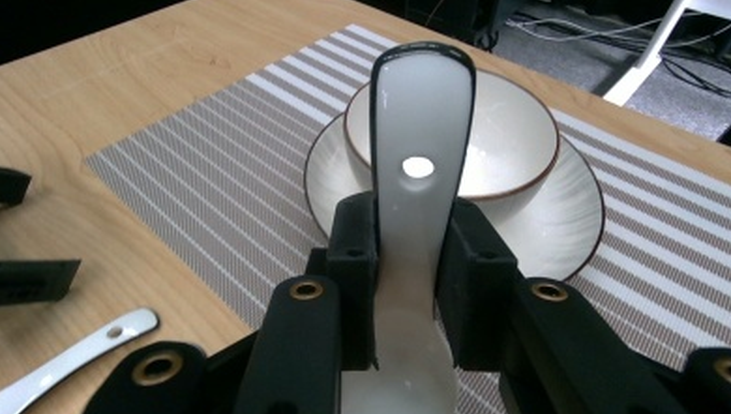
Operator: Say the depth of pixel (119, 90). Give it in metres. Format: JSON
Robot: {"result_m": 0.362}
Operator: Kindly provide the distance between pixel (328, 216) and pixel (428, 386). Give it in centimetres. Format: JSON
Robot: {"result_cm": 14.6}
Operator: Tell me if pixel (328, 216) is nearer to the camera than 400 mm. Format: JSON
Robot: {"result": true}
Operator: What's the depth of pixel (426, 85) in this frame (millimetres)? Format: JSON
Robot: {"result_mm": 79}
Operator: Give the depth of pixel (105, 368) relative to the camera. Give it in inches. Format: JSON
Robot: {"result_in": 8.0}
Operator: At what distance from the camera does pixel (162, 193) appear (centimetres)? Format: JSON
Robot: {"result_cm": 28.1}
